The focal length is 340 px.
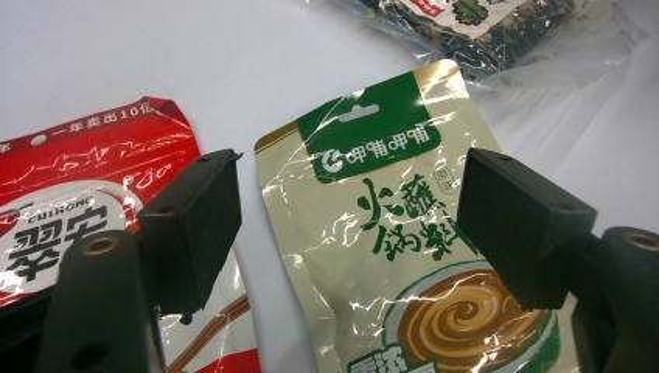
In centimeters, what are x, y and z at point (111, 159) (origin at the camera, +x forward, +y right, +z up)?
(18.6, -12.1, 1.5)

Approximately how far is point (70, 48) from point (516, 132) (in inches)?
12.23

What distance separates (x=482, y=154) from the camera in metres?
0.102

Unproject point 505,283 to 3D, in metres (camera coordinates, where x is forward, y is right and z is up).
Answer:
(0.090, 0.047, -0.026)

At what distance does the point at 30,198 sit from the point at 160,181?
64 millimetres

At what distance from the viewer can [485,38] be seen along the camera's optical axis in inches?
9.05

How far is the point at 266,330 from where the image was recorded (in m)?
0.148

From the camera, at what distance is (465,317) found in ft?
0.442

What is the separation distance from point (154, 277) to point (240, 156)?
5.00 inches

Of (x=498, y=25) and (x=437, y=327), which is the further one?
(x=498, y=25)

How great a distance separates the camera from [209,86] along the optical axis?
0.734 feet

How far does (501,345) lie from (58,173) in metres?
0.228

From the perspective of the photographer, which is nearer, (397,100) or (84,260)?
(84,260)

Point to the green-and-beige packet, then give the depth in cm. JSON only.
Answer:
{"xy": [389, 233], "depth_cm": 16.8}

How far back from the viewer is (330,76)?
0.757ft

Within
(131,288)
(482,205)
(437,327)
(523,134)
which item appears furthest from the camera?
(523,134)

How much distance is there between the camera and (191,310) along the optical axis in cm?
8.0

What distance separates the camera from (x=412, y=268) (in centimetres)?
15.1
